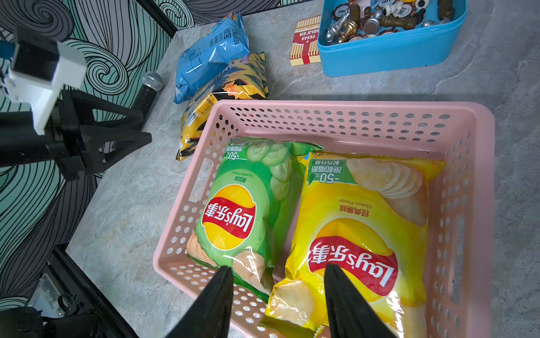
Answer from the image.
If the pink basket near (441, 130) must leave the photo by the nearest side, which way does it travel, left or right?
right

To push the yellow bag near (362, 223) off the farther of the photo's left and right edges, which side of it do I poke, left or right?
right

